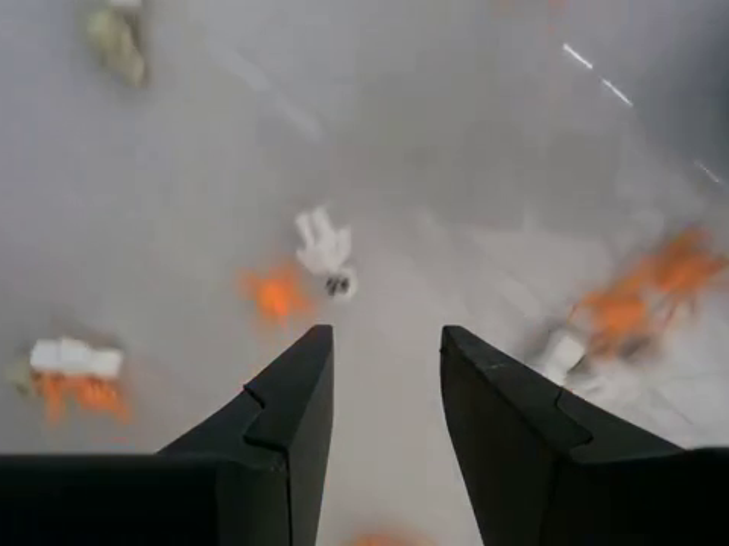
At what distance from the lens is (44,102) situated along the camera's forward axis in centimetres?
18.5

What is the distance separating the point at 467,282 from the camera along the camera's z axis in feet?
0.600

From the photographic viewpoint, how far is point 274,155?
7.00 inches

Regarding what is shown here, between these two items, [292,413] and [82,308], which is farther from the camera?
[82,308]

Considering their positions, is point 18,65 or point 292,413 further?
point 18,65

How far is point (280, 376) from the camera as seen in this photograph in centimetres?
7.9

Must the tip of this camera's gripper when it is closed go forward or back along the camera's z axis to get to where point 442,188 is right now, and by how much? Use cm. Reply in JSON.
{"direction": "forward", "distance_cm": 6.3}

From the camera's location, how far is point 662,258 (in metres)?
0.168

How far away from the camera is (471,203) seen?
6.80 inches

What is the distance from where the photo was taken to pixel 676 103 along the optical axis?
0.152 metres

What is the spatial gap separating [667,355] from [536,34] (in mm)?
121

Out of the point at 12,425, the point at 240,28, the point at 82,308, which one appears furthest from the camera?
the point at 12,425

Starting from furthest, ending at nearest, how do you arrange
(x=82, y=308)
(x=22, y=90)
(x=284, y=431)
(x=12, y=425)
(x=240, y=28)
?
(x=12, y=425), (x=82, y=308), (x=22, y=90), (x=240, y=28), (x=284, y=431)

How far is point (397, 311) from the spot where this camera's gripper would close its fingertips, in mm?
82

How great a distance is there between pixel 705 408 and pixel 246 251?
18.2 cm

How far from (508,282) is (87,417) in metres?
0.209

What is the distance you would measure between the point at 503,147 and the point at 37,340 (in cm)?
22.2

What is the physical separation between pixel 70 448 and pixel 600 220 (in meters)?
0.267

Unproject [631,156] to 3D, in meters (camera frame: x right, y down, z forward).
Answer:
(0.085, -0.037, 0.159)

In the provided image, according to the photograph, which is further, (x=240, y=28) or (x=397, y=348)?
(x=397, y=348)

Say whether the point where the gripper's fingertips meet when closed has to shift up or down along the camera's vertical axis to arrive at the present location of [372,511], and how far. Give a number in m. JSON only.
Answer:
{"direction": "down", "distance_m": 0.093}

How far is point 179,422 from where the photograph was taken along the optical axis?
230mm

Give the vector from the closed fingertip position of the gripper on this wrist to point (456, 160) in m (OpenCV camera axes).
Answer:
(0.024, -0.056, 0.059)

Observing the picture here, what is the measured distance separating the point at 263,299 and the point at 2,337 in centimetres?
13.8

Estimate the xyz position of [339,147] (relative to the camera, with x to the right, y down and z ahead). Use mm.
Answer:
(-9, -44, 173)

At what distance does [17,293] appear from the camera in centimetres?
21.9

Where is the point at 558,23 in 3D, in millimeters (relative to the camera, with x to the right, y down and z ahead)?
(58, -75, 149)
